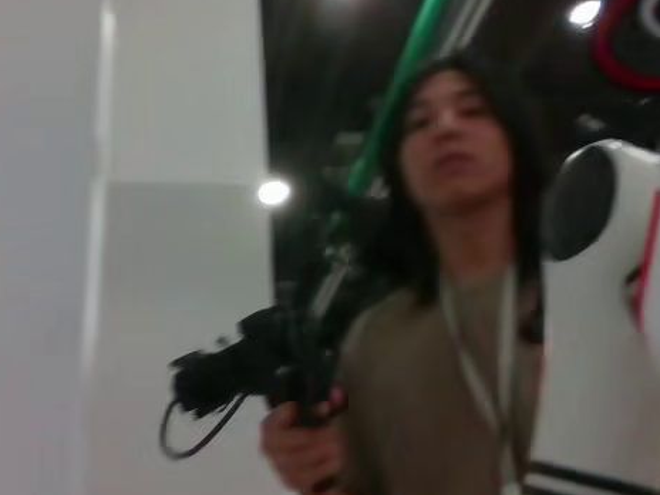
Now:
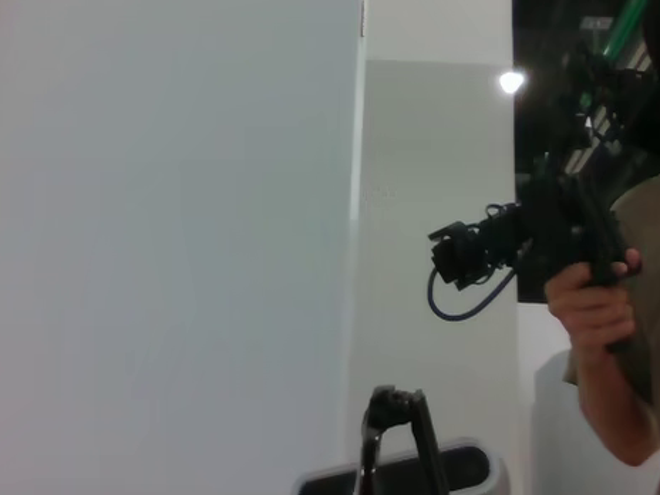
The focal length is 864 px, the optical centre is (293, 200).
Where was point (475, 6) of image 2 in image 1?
[230, 127]
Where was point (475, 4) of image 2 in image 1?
[230, 126]
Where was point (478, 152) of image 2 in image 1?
[236, 269]
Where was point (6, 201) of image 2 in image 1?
out of view
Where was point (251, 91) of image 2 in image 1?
out of view
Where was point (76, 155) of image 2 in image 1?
out of view
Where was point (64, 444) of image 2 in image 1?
out of view
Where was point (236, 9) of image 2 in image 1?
out of view
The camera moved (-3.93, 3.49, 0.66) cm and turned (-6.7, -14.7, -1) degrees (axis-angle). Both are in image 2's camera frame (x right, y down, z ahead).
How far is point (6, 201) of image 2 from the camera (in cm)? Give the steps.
Match in image 1: out of view, so can't triangulate
Estimated depth: about 82.2 cm
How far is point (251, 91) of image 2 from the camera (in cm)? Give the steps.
Match in image 1: out of view, so can't triangulate
Estimated depth: about 85.5 cm
